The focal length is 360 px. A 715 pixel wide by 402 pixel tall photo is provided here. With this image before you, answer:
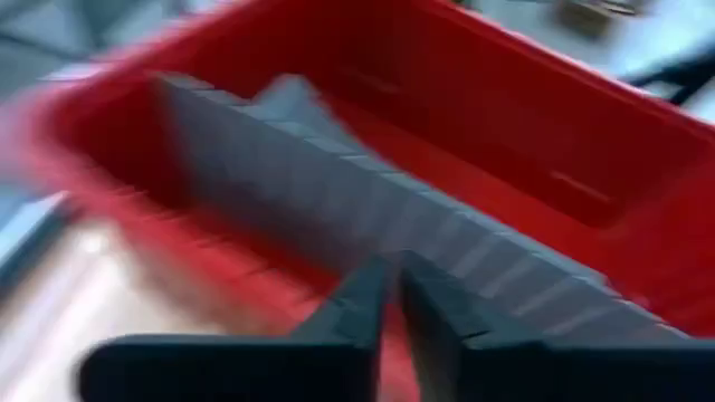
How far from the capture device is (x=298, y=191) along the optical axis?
0.793 feet

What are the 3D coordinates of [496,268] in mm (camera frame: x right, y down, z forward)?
(80, 38, 210)

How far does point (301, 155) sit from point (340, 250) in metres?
0.076

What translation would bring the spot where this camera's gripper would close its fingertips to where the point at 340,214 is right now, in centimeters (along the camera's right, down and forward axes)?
(-2.3, -1.2, 13.0)

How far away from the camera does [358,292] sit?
75mm

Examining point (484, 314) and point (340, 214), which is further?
point (340, 214)

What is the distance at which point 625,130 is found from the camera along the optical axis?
0.287 metres

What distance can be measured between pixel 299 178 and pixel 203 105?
2.97 inches

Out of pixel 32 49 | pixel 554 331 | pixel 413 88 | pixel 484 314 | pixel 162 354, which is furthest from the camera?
pixel 32 49

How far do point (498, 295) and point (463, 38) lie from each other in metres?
0.213

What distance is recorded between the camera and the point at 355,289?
0.076 metres

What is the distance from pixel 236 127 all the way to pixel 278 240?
94mm

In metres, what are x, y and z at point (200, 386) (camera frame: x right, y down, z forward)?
(-0.015, 0.018, 0.035)

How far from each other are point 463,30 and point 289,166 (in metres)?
0.191

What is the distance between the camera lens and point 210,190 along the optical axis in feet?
0.911

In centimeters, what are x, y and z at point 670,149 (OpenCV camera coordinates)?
(24.2, -4.3, 27.8)

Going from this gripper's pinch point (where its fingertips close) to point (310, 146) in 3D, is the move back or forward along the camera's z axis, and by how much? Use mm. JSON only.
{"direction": "forward", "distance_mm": 106}

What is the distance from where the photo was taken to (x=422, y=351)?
0.261 feet

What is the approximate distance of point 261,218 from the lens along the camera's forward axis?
0.900 ft

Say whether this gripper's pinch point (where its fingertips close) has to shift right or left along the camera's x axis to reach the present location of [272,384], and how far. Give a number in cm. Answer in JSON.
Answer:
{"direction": "left", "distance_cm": 1.9}

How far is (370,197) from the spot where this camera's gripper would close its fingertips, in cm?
11.3

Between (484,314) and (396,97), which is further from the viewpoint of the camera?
(396,97)

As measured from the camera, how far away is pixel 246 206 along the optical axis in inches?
10.72

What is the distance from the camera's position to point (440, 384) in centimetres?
6.9

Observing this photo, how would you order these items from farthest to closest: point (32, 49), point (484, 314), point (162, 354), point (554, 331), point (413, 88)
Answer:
point (32, 49)
point (413, 88)
point (554, 331)
point (484, 314)
point (162, 354)

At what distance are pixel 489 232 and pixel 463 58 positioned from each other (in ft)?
0.601

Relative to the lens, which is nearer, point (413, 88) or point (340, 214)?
point (340, 214)
